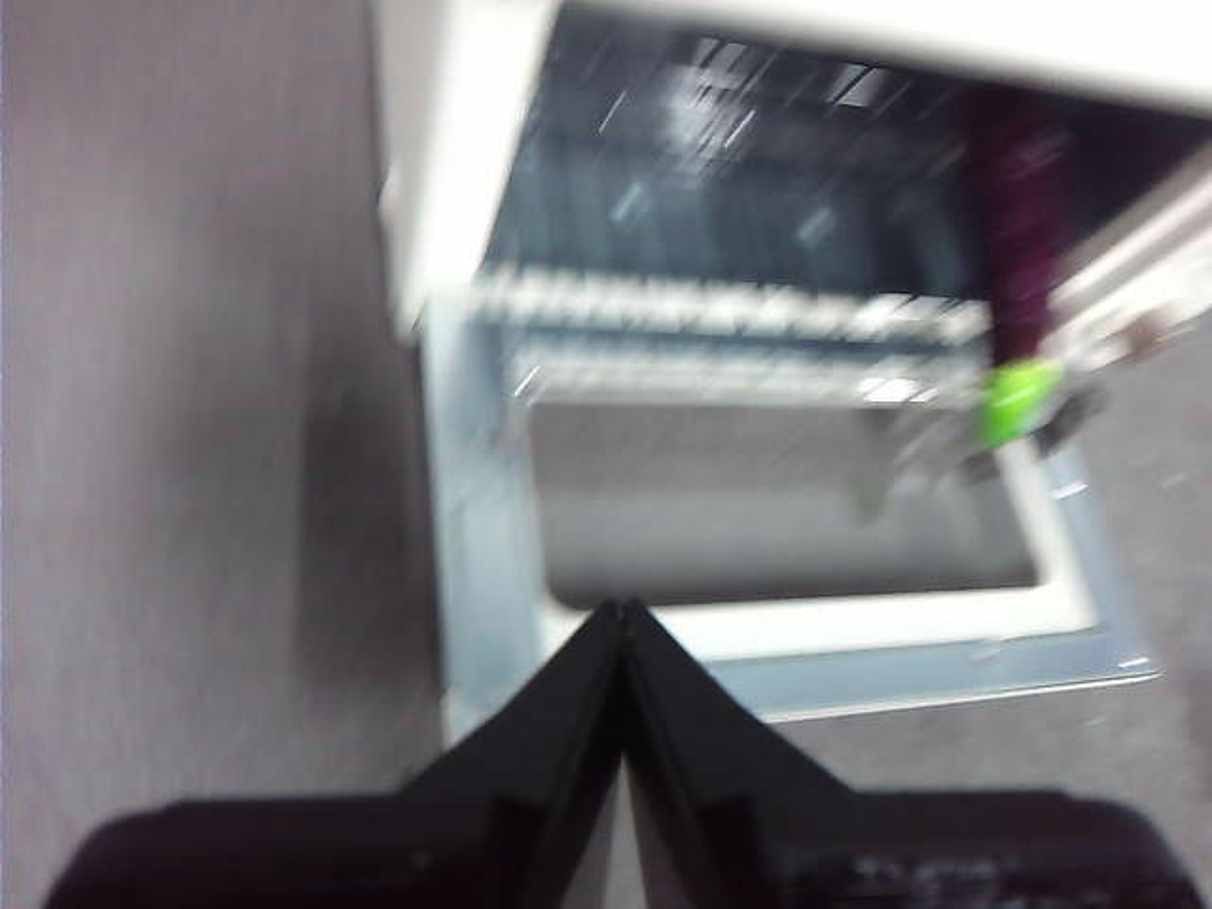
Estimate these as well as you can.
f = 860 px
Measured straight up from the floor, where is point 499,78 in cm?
It's 16.1 centimetres up.
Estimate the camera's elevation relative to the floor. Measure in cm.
It's 32.4 centimetres up.
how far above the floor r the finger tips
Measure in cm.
I'd estimate 20.6 centimetres.
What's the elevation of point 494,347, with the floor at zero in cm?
It's 4.7 centimetres up.
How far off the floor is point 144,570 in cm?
Its height is 0.0 centimetres.
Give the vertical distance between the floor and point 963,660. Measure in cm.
It's 4.7 centimetres up.
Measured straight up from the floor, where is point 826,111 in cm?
Its height is 4.3 centimetres.
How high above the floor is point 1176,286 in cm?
It's 10.0 centimetres up.
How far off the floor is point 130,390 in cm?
It's 0.0 centimetres up.
